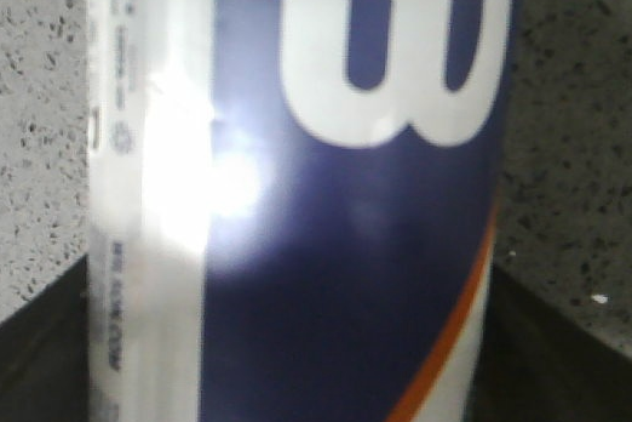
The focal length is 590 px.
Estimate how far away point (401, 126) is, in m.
0.082
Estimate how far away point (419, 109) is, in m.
0.082
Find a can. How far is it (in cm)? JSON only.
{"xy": [303, 7], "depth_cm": 7.6}
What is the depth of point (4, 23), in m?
0.166
